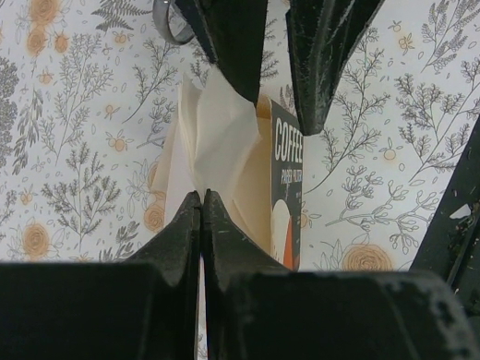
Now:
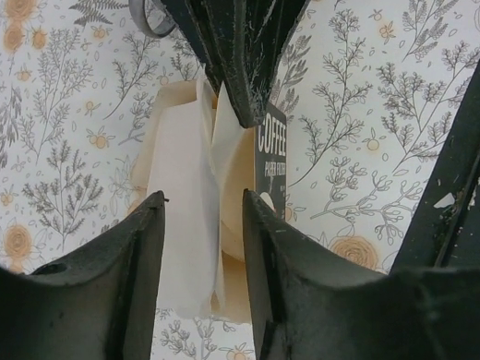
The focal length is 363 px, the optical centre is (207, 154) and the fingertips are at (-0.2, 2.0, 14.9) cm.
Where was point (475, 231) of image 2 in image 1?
out of view
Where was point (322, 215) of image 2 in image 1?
[337, 223]
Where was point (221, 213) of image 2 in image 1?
[242, 218]
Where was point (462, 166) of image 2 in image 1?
[479, 178]
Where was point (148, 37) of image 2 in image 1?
[168, 43]
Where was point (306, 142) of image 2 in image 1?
[323, 150]
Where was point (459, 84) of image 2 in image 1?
[477, 96]
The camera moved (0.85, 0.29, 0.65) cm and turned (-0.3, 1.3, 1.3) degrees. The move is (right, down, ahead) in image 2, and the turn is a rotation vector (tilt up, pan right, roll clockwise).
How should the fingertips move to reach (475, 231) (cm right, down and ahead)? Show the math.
Same point in image 1: out of view, so can't triangulate
Depth ≈ 27.3 cm
Right of the camera ≈ 20.5 cm
Down from the camera ≈ 5.9 cm
Offset = (right, down, depth) - fingertips = (20.5, 5.9, 27.3) - (-0.2, 2.0, 14.9) = (20.7, 3.9, 12.4) cm
Would the fingertips close on that exact spot? no
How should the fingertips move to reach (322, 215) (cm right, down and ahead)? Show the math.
Same point in image 1: (337, 223)
Lens distortion: small
Corrected for the turn = (337, 223) rotated by (0.3, -1.3, -1.3) degrees = (329, 218)
Shift in x = 329 - 322 = 7 px, too small to triangulate
Depth ≈ 30.9 cm
Right of the camera = (x - centre x) · depth / focal length = (322 - 207) · 30.9 / 363 = 9.8 cm
Down from the camera = (y - centre y) · depth / focal length = (215 - 154) · 30.9 / 363 = 5.2 cm
Offset = (right, down, depth) - fingertips = (9.8, 5.2, 30.9) - (-0.2, 2.0, 14.9) = (10.0, 3.2, 16.0) cm
Would the fingertips close on that exact spot? no
